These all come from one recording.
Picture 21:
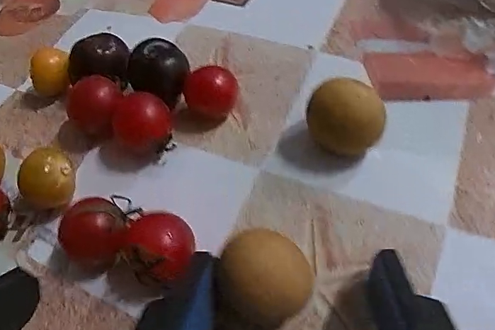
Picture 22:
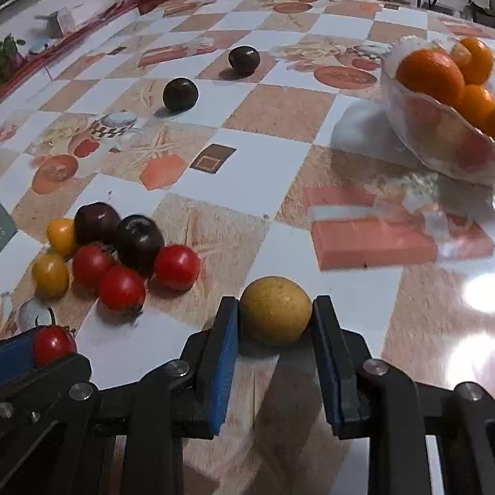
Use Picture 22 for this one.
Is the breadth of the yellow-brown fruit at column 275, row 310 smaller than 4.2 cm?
yes
